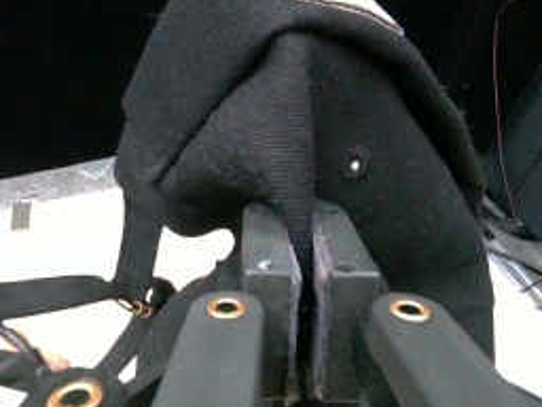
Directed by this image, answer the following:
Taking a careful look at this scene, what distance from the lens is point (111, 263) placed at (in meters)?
0.502

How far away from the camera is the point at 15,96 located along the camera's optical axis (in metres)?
1.084

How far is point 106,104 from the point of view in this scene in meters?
1.204

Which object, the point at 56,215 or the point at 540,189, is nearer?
the point at 56,215

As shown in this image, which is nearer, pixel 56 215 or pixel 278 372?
pixel 278 372

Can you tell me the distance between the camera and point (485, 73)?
4.921ft

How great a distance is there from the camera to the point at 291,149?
94 mm

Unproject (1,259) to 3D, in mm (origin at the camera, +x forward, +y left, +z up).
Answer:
(492, 299, -62)

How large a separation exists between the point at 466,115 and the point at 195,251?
138.5 cm

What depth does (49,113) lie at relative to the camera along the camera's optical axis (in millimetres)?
1152

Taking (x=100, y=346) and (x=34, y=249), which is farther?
(x=34, y=249)

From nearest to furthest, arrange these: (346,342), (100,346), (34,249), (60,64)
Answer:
(346,342) < (100,346) < (34,249) < (60,64)

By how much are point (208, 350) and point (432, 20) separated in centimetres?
161.7

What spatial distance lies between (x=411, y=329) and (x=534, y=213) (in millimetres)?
1628

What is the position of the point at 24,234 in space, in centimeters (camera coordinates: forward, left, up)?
(51.9, 28.7, -3.6)

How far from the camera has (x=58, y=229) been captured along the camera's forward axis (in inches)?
20.74

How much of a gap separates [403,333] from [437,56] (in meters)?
1.676

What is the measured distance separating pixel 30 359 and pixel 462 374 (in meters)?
0.304

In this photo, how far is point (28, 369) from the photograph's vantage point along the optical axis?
28.6 centimetres

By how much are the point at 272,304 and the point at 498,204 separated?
66.71 inches

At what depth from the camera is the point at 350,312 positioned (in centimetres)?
7.7

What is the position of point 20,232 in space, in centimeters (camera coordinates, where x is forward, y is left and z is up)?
(52.0, 29.2, -3.3)

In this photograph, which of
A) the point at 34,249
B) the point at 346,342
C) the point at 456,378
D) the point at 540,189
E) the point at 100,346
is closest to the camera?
the point at 456,378
